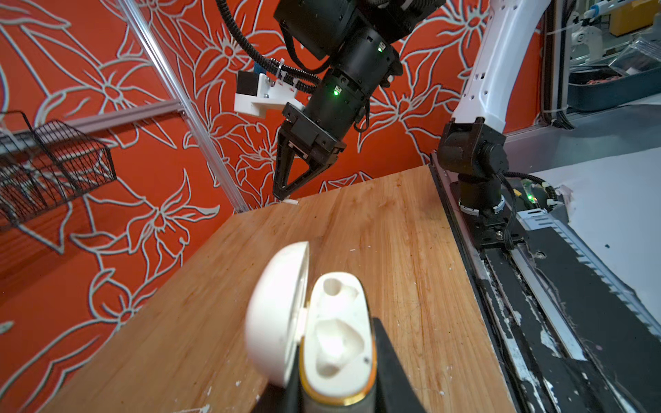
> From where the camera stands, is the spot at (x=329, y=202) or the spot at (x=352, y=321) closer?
It looks like the spot at (x=352, y=321) is nearer.
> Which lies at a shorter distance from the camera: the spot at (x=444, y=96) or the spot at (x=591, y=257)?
Should be the spot at (x=591, y=257).
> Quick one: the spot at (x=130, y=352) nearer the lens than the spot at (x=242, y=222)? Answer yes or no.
Yes.
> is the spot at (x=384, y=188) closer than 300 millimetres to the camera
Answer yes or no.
No.
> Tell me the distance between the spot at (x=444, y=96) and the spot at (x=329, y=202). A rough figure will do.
roughly 414 millimetres
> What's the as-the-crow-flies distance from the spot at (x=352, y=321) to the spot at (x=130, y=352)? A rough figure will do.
576 millimetres or so.
